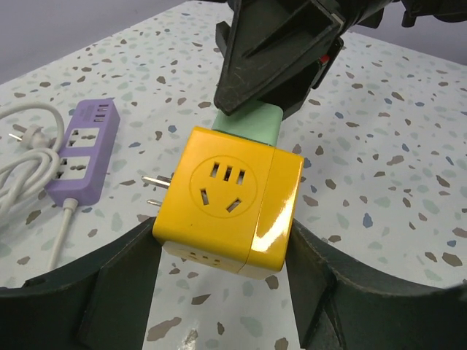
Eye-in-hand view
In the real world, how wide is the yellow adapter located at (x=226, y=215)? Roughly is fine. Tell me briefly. Looks like 58mm.
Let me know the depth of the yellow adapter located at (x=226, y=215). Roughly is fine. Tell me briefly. 126mm.
